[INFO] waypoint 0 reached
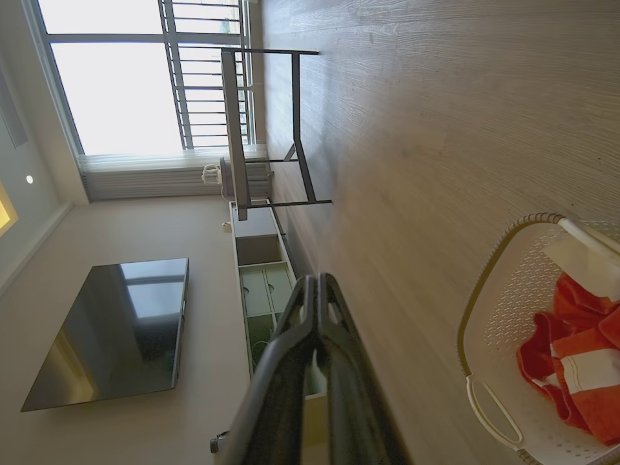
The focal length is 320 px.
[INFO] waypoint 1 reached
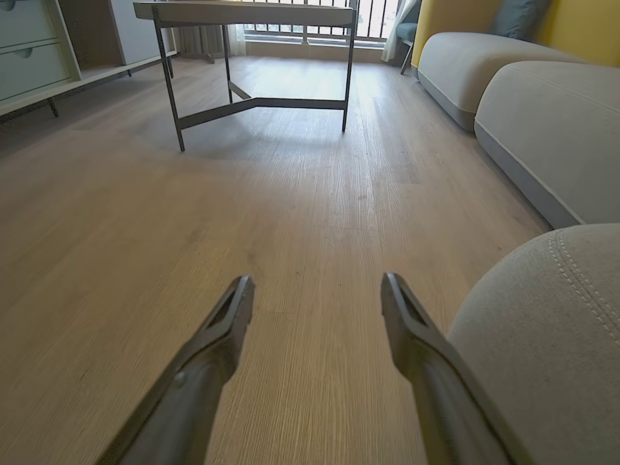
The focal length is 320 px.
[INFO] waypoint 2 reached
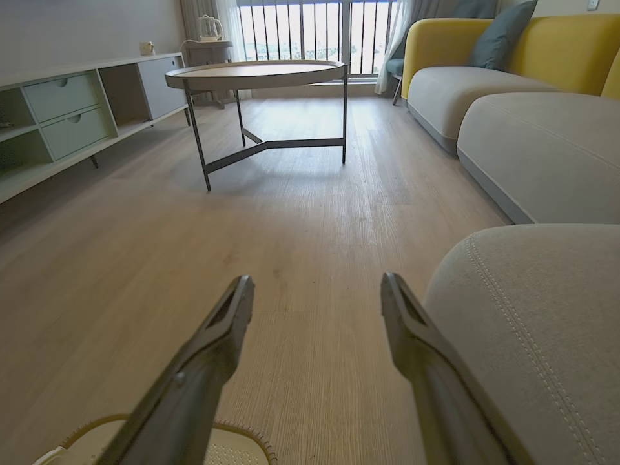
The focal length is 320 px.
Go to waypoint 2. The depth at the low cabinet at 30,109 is 1.206 m.
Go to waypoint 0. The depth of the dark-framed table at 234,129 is 1.323 m.
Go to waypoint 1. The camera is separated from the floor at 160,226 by 0.838 m.
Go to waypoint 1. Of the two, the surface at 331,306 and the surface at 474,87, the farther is the surface at 474,87.
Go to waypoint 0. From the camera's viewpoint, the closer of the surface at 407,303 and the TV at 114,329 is the surface at 407,303.
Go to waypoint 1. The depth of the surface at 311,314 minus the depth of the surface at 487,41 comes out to -0.904 m.
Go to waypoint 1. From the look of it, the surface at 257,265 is 0.727 m from the camera.
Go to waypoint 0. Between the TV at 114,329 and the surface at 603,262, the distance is 2.191 m.
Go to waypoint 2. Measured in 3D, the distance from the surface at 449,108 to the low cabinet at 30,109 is 1.829 m.
